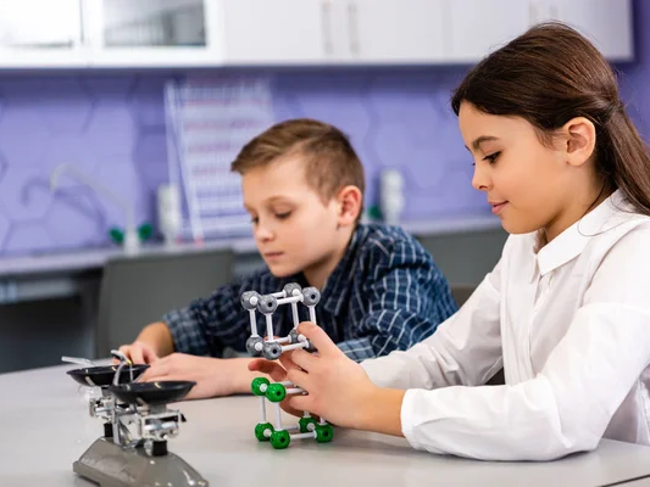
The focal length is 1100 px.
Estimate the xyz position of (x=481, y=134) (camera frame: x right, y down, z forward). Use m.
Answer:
(0.18, -0.13, 1.29)

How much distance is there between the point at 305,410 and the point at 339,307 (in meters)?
0.72

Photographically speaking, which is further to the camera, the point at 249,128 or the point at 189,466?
the point at 249,128

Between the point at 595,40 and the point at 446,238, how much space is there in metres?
1.51

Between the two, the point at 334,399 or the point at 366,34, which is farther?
the point at 366,34

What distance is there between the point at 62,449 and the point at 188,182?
278 cm

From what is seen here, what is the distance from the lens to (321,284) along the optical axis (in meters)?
1.99

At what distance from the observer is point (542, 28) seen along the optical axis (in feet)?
4.44

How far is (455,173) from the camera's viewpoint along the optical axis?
15.0 feet

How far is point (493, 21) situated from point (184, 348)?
270 centimetres

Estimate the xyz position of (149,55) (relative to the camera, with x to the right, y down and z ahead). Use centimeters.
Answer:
(-57, -61, 358)

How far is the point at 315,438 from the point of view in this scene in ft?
3.83

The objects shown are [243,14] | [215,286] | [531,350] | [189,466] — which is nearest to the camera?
[189,466]

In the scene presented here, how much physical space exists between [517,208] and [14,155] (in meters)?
2.72

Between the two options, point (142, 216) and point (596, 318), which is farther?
point (142, 216)

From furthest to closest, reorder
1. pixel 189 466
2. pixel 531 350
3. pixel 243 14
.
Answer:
pixel 243 14, pixel 531 350, pixel 189 466

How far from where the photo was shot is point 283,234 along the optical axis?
1.92 meters

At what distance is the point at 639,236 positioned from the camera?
121 centimetres

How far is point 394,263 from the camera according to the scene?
1797 mm

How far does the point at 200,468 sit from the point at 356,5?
314 cm

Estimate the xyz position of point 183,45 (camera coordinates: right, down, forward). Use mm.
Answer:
(-470, -659, 3654)

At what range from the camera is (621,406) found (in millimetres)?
1256

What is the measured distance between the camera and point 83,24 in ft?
11.4
